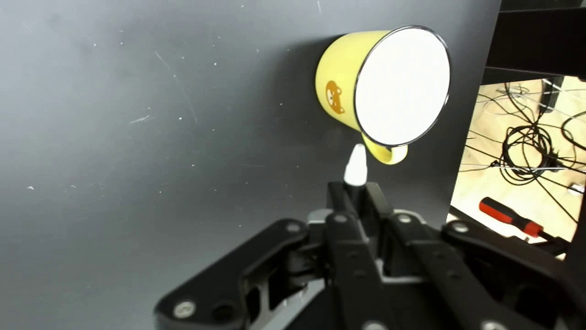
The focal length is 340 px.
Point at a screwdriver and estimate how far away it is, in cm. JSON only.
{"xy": [501, 212], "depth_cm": 51.7}
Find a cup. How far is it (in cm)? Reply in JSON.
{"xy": [383, 68], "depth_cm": 25.5}
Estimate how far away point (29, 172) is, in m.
0.267
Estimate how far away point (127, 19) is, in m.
0.255
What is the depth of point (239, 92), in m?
0.307
